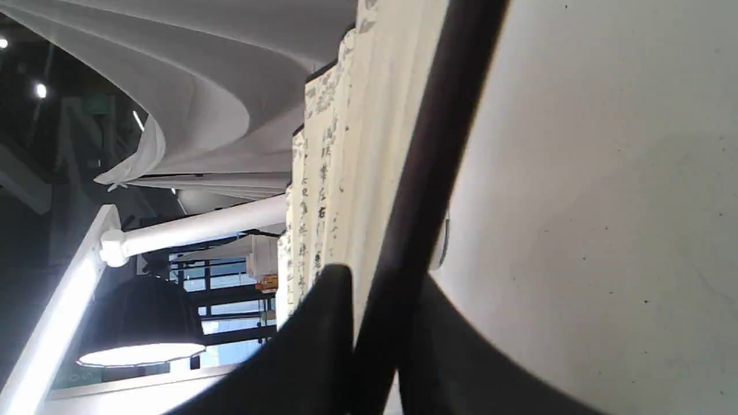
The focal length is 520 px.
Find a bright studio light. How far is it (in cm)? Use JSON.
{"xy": [142, 355], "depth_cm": 305.5}
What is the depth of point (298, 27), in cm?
167.1
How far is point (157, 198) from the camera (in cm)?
558.0
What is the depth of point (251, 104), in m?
1.95
